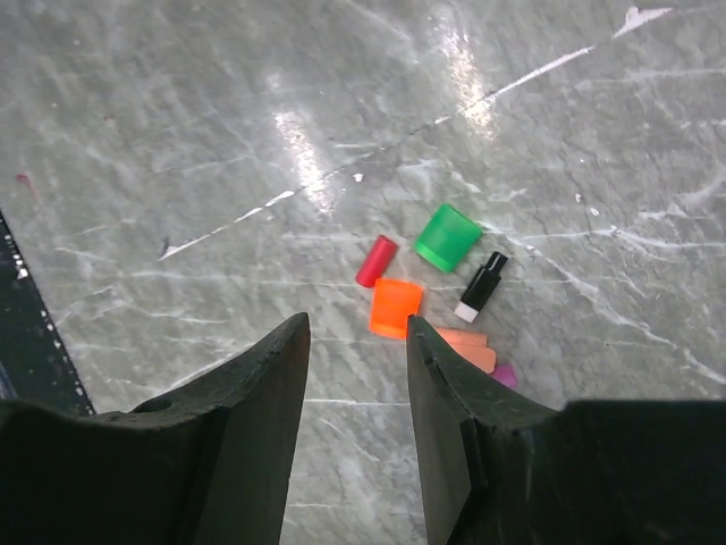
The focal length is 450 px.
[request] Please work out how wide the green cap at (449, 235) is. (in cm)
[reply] 2.6 cm
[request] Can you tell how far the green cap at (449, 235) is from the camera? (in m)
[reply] 0.241 m
